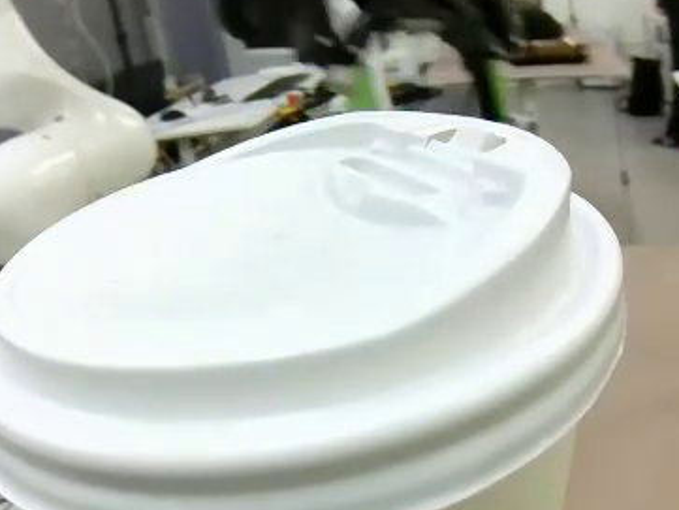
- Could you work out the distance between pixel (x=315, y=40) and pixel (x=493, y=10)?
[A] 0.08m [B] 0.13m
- B
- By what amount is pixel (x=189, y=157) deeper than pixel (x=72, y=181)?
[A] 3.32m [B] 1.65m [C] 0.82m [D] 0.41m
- B
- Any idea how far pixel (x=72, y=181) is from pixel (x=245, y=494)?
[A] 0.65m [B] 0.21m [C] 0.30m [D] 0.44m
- A
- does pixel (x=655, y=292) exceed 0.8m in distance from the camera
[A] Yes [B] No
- B
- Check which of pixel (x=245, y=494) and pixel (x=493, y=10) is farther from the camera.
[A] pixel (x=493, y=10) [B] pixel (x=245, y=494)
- A
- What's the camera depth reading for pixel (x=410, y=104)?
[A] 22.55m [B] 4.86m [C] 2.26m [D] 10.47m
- C
